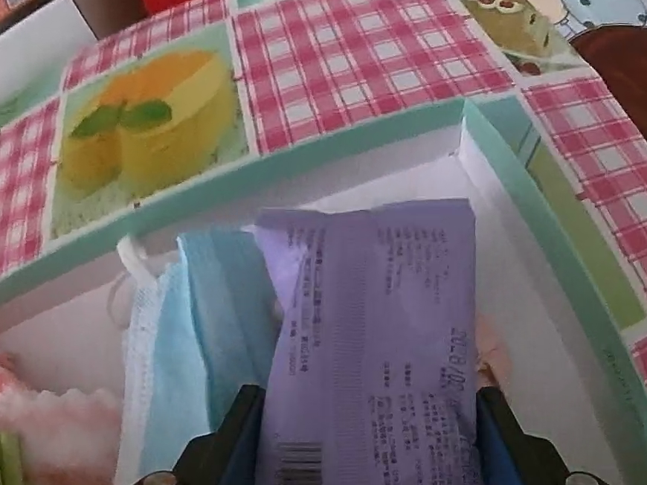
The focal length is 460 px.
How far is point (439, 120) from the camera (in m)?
0.159
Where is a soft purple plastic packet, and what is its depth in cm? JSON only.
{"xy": [367, 480], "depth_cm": 9.3}
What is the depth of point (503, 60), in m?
0.196
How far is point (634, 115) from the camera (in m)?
0.176
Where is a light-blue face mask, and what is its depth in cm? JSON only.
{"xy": [201, 333], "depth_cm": 11.7}
